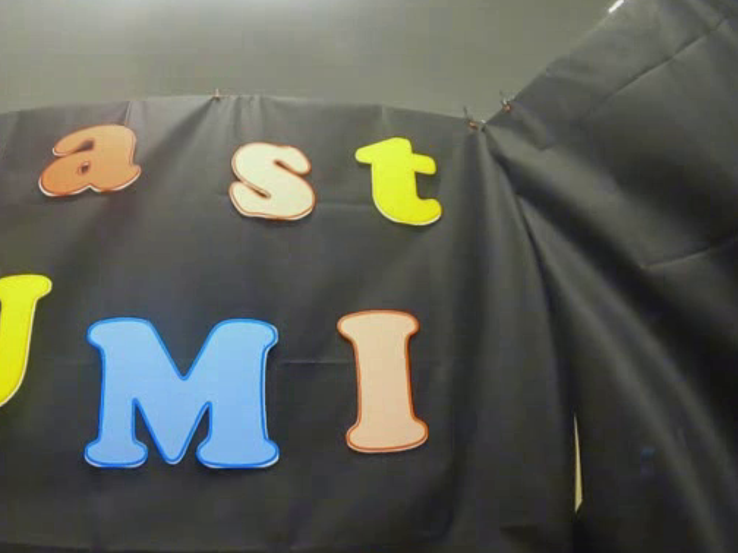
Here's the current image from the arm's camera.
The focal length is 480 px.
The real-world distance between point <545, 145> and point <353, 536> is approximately 1.230 m.
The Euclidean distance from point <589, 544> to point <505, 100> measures 1.459 m.
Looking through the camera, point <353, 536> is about 0.734 m away.
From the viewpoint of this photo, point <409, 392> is 0.914 m away.
